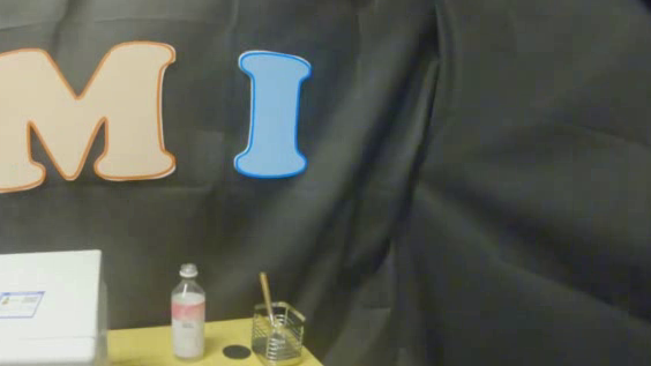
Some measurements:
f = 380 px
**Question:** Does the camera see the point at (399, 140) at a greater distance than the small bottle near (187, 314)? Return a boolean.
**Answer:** true

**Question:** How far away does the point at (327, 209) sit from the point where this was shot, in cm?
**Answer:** 81.6

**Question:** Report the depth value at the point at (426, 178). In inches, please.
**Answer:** 36.6

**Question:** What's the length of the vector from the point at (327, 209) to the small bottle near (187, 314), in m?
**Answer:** 0.397

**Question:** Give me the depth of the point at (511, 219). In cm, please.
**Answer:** 76.0

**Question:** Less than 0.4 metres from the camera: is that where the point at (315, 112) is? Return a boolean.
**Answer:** false

